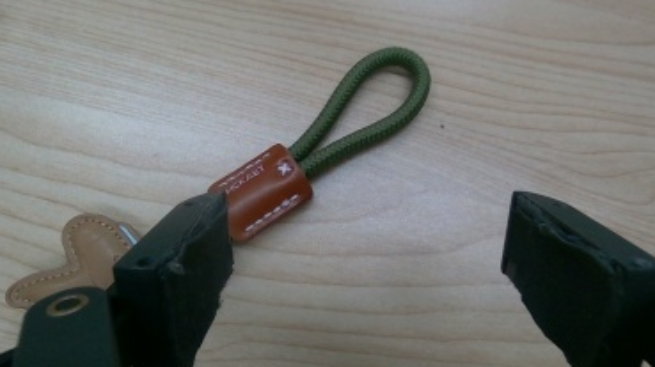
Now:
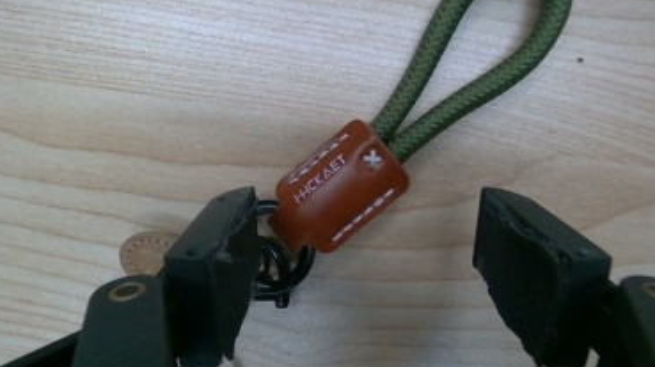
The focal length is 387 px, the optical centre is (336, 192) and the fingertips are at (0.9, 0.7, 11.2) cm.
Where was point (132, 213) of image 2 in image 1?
[84, 204]
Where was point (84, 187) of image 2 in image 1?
[49, 178]
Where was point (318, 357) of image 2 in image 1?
[222, 352]
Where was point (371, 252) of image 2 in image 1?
[280, 255]
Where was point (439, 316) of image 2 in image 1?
[333, 320]
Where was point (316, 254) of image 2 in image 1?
[233, 247]
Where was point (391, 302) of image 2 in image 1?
[293, 302]
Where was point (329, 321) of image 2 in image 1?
[237, 316]
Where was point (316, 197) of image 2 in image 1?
[237, 194]
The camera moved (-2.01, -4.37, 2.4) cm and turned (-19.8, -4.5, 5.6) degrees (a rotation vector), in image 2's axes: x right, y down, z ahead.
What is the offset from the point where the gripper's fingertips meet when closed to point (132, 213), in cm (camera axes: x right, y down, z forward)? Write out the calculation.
Match in image 1: (84, 204)
Lens distortion: small
Without the rotation = (84, 204) rotated by (19.8, 4.5, -5.6) degrees = (113, 93)
Disparity in y = 93 - 213 = -120 px
Pixels from centre = 93 - 192 = -99 px
Depth = (focal length · move down - pixels from centre · move ahead) / disparity = (387 · (-4.37) - (-99) · 2.4) / (-120) = (-1691.19 - (-237.6)) / (-120) = -1453.59 / (-120) = 12.1 cm
Right of the camera = (x - centre x) · depth / focal length = (132 - 336) · 12.1 / 387 = -6.4 cm
Down from the camera = (y - centre y) · depth / focal length = (213 - 192) · 12.1 / 387 = 0.7 cm
From the fingertips = (right, down, depth) - fingertips = (-6.4, 0.7, 12.1) - (0.9, 0.7, 11.2) = (-7.3, 0.0, 0.9) cm
Between the fingers? no
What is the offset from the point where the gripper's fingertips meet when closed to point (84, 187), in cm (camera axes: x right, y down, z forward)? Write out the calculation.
Match in image 1: (49, 178)
Lens distortion: small
Without the rotation = (49, 178) rotated by (19.8, 4.5, -5.6) degrees = (72, 70)
Disparity in y = 70 - 187 = -117 px
Pixels from centre = 70 - 192 = -122 px
Depth = (focal length · move down - pixels from centre · move ahead) / disparity = (387 · (-4.37) - (-122) · 2.4) / (-117) = (-1691.19 - (-292.8)) / (-117) = -1398.39 / (-117) = 12.0 cm
Right of the camera = (x - centre x) · depth / focal length = (84 - 336) · 12.0 / 387 = -7.8 cm
Down from the camera = (y - centre y) · depth / focal length = (187 - 192) · 12.0 / 387 = -0.2 cm
From the fingertips = (right, down, depth) - fingertips = (-7.8, -0.2, 12.0) - (0.9, 0.7, 11.2) = (-8.7, -0.9, 0.8) cm
Between the fingers? no
